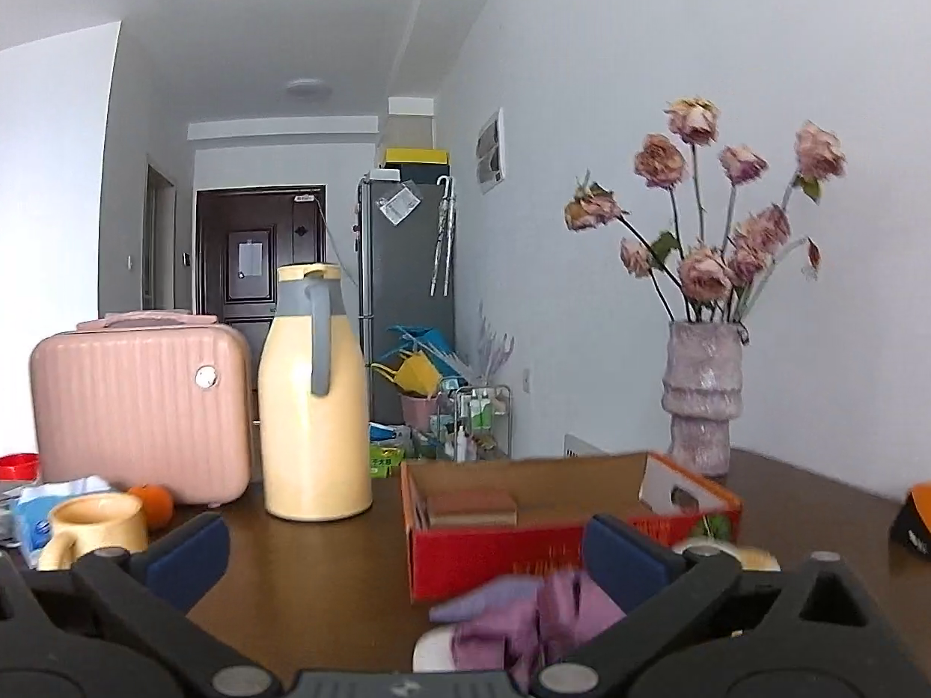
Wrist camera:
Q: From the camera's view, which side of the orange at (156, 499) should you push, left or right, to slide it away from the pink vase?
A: Right
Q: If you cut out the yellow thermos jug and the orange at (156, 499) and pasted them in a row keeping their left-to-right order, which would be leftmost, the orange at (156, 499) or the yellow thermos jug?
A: The orange
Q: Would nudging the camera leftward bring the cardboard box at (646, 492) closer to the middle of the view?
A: No
